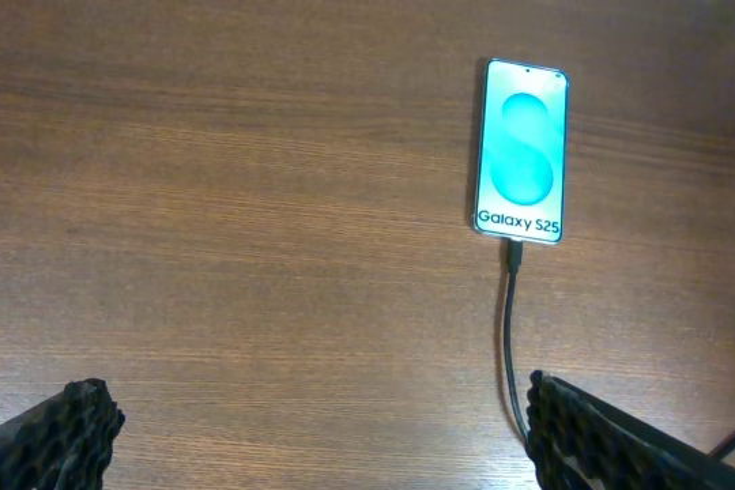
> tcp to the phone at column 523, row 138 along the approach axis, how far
27.8 centimetres
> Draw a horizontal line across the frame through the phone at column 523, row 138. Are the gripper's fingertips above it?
no
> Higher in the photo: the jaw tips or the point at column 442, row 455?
the jaw tips
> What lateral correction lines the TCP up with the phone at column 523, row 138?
right 15.5 centimetres
